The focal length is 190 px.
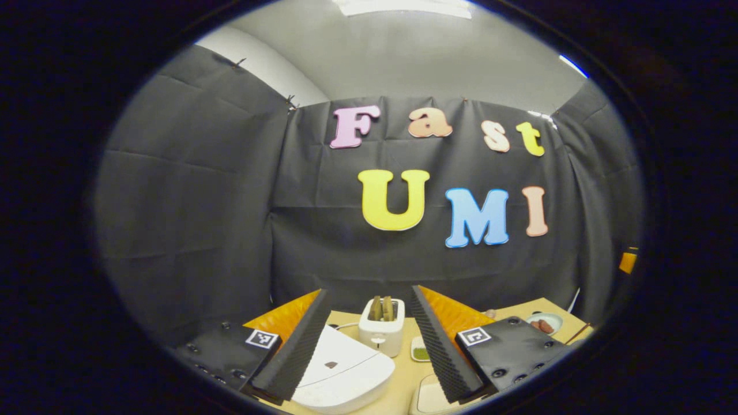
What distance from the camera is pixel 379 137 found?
98.7 centimetres

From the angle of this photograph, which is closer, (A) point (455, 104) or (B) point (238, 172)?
(B) point (238, 172)

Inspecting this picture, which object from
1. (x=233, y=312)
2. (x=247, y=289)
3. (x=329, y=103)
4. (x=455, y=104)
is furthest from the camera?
(x=329, y=103)

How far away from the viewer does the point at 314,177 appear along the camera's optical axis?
1.023 m

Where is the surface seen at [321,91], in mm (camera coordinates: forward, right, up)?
(2649, -882, 2497)

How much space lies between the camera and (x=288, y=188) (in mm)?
1039

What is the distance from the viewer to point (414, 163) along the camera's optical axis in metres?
0.902

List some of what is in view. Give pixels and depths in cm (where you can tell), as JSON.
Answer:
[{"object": "rice cooker", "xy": [346, 369]}, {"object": "toaster", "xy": [381, 333], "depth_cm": 41.9}]

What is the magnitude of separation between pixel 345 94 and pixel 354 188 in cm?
285.7

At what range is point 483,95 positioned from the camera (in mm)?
1830

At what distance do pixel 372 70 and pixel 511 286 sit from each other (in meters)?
3.210

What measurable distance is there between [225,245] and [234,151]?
0.558 metres

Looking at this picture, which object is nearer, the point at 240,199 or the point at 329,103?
the point at 240,199

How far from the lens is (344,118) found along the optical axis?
3.540 ft

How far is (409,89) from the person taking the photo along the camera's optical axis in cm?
226.0

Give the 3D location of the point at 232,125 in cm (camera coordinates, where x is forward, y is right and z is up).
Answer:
(69.1, -74.5, 52.2)

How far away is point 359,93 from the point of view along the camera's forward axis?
2627mm

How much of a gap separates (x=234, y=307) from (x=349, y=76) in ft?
11.158
